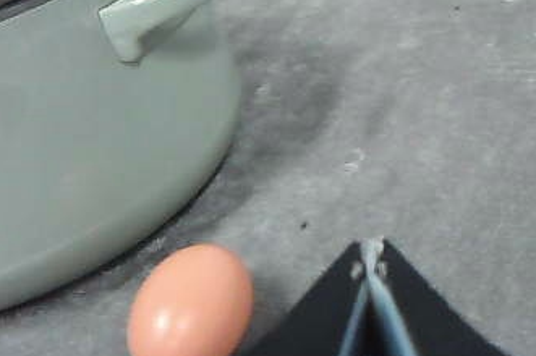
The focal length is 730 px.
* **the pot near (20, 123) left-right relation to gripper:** Left.
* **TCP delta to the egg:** Left 6.7 cm, down 9.1 cm, forward 11.0 cm.
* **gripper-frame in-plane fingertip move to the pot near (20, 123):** Left 13.4 cm, down 3.1 cm.
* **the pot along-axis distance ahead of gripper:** 14.6 cm.
